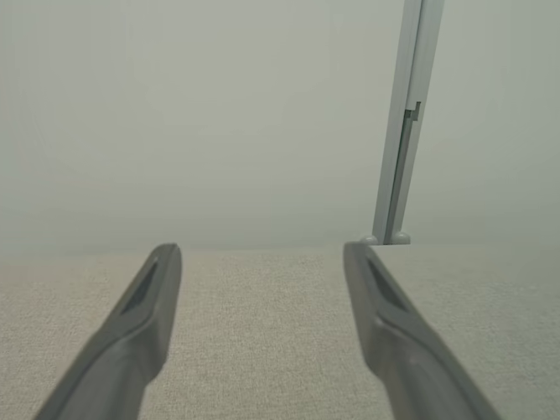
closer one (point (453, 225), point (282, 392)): Point (282, 392).
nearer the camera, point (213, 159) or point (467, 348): Point (467, 348).
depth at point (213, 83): 0.700 m.
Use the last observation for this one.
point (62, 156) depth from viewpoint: 0.710 m.
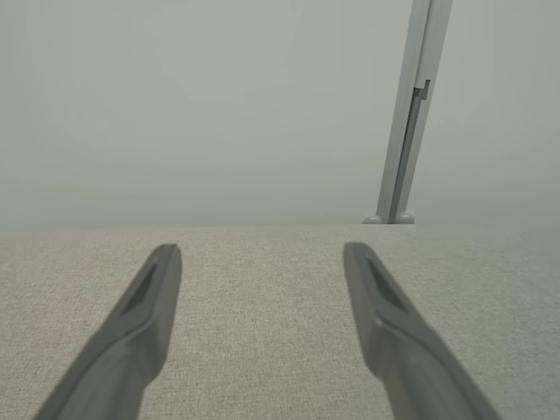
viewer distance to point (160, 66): 0.683 m.
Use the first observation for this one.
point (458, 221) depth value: 0.867 m.
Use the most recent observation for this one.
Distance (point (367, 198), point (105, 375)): 0.791 m.
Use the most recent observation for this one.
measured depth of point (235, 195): 0.793 m.
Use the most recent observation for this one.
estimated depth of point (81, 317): 0.327 m.
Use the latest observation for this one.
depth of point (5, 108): 0.679 m.
